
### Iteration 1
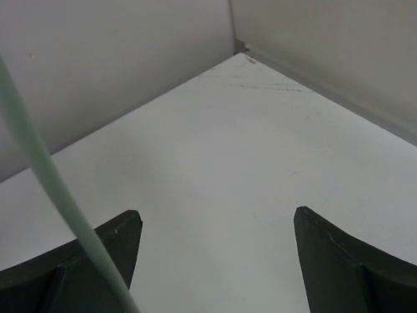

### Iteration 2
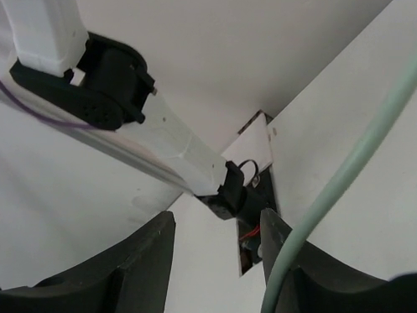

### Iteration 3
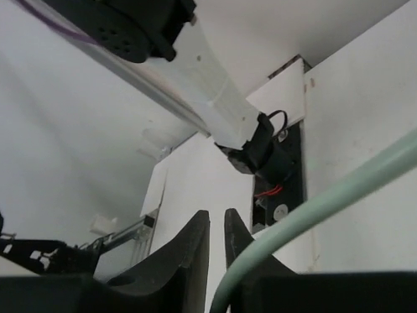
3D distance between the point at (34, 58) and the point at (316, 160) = 77.8 cm
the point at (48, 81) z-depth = 96.1 cm
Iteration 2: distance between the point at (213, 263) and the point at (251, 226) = 14.6 cm
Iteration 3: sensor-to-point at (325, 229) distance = 45.1 cm
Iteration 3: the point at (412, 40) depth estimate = 50.6 cm
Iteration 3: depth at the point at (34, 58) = 90.7 cm
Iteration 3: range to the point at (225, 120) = 42.9 cm
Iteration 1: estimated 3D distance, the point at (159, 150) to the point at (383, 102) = 41.7 cm
